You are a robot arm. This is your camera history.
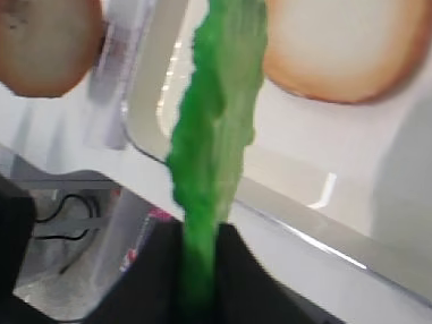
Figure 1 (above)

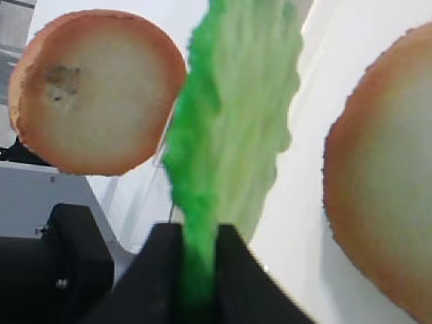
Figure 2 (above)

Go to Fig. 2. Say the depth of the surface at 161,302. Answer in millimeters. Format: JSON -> {"value_mm": 85}
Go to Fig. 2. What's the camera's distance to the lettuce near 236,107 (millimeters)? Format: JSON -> {"value_mm": 120}
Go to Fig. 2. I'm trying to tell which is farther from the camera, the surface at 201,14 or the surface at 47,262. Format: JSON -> {"value": "surface at 47,262"}
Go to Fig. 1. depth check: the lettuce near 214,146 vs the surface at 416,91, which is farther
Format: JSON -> {"value": "surface at 416,91"}
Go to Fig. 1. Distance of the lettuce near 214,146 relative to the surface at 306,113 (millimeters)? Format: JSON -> {"value_mm": 215}
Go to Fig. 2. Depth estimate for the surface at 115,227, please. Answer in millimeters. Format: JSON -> {"value_mm": 393}
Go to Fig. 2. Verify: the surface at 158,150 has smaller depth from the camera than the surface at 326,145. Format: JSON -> {"value": false}
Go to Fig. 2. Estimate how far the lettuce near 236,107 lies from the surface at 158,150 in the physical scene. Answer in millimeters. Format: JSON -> {"value_mm": 206}
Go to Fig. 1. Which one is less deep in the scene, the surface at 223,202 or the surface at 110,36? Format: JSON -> {"value": "surface at 223,202"}
